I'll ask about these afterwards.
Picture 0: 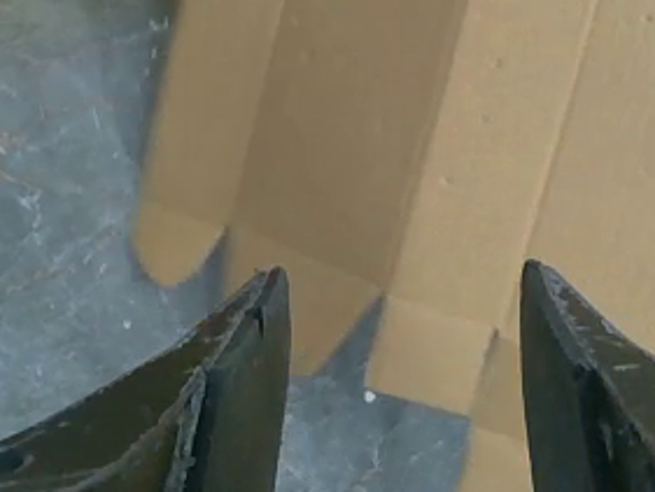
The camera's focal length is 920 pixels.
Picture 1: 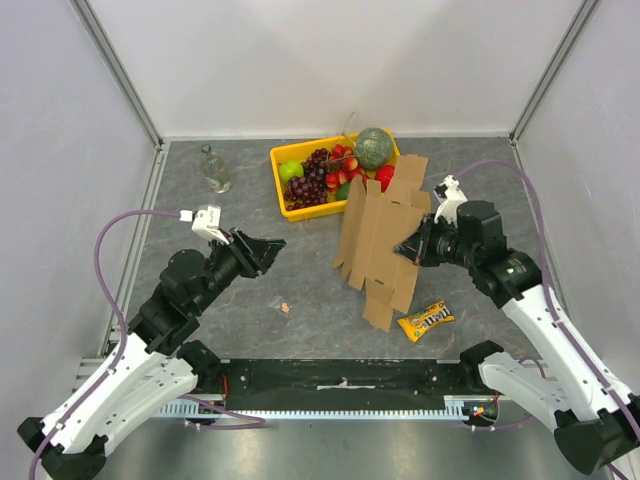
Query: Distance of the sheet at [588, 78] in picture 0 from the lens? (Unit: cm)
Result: 34.0 cm.
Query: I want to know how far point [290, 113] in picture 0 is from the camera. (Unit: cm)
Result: 37.8 cm.
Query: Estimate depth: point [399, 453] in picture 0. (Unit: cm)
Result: 48.6 cm.
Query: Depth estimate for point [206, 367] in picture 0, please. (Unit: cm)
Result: 10.4 cm.
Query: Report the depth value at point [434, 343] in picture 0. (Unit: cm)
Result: 37.6 cm.
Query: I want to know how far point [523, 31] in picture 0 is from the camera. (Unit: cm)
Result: 34.0 cm.
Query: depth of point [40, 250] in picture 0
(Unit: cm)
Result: 40.9 cm.
